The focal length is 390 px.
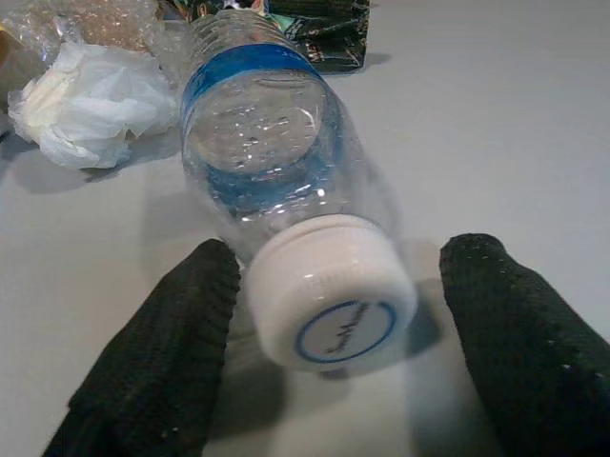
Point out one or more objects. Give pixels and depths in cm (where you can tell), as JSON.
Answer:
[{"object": "clear plastic bottle", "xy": [272, 162]}, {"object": "white cap", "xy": [329, 289], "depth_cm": 6.7}]

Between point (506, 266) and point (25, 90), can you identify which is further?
point (25, 90)

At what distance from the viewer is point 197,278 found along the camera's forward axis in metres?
0.079

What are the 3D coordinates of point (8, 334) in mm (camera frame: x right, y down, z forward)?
(-84, 30, 106)

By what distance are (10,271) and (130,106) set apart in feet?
0.253

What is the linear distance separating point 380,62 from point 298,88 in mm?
148

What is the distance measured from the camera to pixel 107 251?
0.420 feet

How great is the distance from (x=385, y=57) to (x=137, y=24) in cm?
14.7

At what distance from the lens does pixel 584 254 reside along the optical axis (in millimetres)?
115

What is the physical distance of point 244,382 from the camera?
0.092 metres

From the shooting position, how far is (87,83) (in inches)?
6.06

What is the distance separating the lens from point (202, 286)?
3.08 inches

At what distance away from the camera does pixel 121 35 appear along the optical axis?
0.202 metres

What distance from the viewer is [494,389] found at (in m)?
0.078

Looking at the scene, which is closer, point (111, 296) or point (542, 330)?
point (542, 330)

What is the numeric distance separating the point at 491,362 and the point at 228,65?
4.05 inches

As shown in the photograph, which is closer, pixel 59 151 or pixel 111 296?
pixel 111 296

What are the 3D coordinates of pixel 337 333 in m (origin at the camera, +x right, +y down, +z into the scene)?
(0.006, 0.021, 0.076)
